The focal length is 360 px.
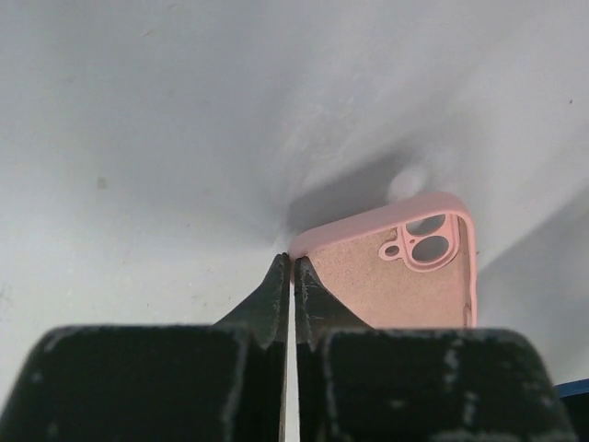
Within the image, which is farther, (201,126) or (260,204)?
(260,204)

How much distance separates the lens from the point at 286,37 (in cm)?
11.3

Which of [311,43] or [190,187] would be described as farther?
[190,187]

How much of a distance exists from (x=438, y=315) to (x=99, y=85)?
188 mm

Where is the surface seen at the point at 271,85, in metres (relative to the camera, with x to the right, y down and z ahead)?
(-0.008, -0.046, 0.121)

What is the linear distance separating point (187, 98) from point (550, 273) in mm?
217

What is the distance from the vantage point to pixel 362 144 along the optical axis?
0.456 feet

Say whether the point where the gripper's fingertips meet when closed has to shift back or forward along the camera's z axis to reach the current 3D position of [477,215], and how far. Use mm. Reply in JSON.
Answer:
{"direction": "forward", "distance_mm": 22}

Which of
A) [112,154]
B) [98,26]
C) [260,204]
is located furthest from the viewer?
[260,204]

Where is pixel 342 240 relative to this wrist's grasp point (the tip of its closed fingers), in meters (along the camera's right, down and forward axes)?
(0.022, -0.010, 0.002)

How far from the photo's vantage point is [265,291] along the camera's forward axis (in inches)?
4.21

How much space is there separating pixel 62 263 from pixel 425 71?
15.7 cm

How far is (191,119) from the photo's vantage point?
0.122 m

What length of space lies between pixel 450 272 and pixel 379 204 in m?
0.056

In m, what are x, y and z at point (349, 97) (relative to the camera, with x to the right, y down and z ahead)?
(0.019, -0.044, 0.128)

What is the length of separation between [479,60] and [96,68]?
0.129m

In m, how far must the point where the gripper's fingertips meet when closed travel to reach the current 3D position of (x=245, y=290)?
0.033

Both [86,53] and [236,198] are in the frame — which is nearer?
[86,53]

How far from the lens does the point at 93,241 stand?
14.1cm

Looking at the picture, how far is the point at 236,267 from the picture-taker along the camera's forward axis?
0.162 m

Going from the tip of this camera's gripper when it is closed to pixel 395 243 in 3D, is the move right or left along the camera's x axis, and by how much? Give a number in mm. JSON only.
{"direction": "right", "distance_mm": 47}

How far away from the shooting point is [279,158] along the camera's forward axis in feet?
0.448

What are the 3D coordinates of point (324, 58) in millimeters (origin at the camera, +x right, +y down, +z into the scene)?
(10, -54, 119)

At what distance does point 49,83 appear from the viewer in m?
0.108

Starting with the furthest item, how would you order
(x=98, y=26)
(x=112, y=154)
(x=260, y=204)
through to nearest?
1. (x=260, y=204)
2. (x=112, y=154)
3. (x=98, y=26)

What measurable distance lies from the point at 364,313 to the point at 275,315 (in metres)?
0.107

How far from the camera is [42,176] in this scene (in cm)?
12.4
